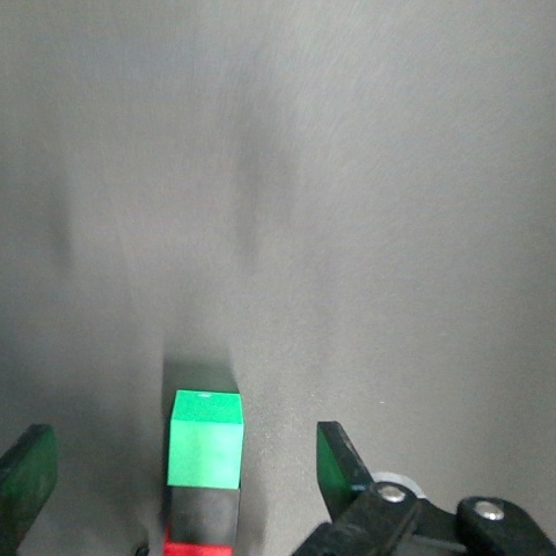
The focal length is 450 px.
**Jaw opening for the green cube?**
1.3 in.

